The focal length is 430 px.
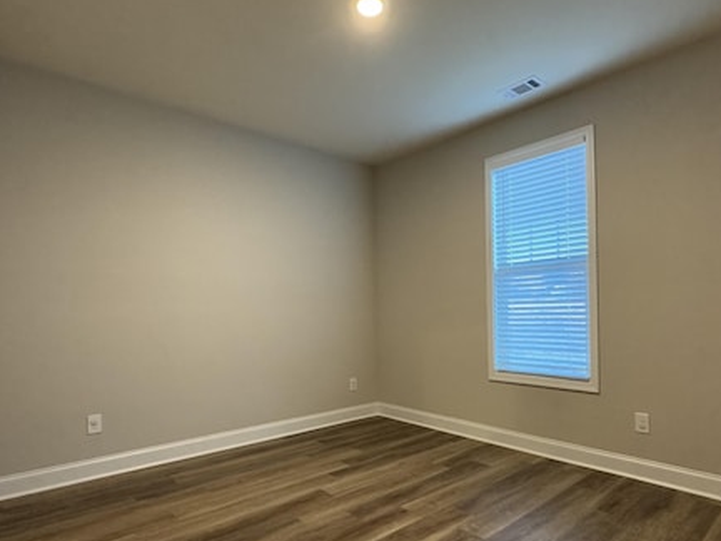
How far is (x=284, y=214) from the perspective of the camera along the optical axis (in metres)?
4.04

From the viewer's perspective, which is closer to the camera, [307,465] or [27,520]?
[27,520]

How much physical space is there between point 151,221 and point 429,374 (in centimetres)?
275

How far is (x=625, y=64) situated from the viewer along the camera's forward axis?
2864 millimetres

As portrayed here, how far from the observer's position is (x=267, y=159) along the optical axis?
13.1 ft

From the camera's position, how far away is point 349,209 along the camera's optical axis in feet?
15.0

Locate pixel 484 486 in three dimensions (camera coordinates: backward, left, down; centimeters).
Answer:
(-256, -79, 137)

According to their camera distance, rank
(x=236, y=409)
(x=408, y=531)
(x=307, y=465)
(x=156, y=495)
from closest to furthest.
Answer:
(x=408, y=531) → (x=156, y=495) → (x=307, y=465) → (x=236, y=409)

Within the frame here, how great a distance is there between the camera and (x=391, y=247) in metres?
4.58

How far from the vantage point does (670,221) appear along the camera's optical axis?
105 inches

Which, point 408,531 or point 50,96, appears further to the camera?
point 50,96

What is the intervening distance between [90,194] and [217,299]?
1.13 meters

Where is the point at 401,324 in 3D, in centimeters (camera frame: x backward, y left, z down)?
(-442, -43, 59)

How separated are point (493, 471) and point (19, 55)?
402cm

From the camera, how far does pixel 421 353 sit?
419 centimetres

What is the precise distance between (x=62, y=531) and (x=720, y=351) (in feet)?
12.3

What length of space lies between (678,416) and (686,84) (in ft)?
6.67

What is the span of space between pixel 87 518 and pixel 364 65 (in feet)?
10.4

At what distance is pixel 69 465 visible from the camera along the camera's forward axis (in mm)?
2765

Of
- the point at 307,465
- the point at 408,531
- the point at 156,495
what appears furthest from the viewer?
the point at 307,465

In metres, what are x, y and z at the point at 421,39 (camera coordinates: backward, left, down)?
(-2.65, -0.36, -1.34)

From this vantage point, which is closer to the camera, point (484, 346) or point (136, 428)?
point (136, 428)

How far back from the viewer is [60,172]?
2961mm
